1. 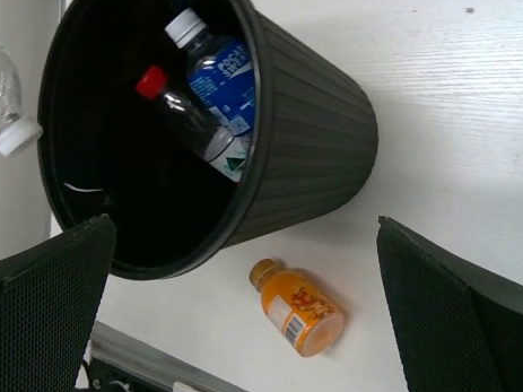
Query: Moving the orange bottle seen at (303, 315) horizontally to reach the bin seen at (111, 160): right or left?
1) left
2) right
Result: 1)
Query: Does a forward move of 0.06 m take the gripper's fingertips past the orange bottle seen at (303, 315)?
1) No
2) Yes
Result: 1)
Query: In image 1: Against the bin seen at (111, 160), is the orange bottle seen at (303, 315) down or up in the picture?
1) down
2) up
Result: 1)
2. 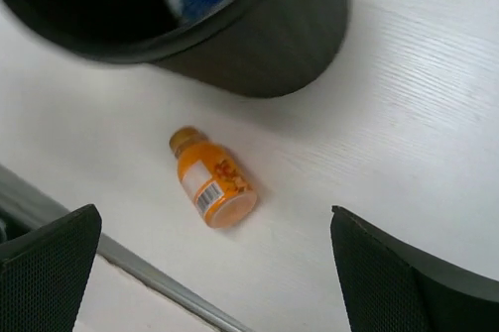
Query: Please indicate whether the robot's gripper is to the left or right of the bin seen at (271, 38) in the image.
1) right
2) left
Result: 2)
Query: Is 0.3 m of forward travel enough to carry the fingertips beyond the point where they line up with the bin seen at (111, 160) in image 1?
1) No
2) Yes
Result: 2)
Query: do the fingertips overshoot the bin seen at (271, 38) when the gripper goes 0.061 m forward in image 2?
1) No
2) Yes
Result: 1)
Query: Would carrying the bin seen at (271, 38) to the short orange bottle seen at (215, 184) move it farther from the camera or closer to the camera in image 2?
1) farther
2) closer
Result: 1)
